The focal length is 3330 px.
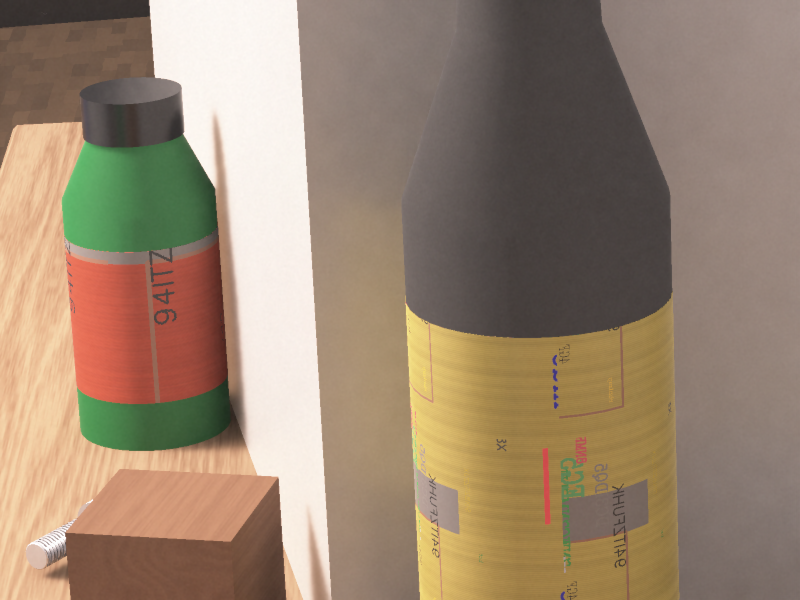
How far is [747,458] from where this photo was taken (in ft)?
2.705

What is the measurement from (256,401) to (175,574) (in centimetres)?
13.8

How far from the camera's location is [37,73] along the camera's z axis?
4.158 meters

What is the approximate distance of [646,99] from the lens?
791mm

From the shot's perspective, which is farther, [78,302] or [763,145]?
[78,302]

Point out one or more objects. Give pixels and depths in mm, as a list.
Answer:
- bottle (144,274): 969 mm

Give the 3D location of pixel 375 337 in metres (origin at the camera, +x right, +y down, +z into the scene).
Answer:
(-0.006, 0.009, 0.798)

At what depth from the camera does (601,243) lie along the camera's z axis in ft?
2.353

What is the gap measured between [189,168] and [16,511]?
0.370ft

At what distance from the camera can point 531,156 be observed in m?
0.714

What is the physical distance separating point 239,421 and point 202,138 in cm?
9.1

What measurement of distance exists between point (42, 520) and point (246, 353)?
7.7cm

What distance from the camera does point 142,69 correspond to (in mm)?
4153

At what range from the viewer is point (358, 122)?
0.780m

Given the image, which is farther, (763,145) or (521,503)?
(763,145)

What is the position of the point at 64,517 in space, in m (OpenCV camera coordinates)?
(-0.095, 0.061, 0.941)

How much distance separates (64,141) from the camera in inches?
51.63

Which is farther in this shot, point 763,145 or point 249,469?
point 249,469
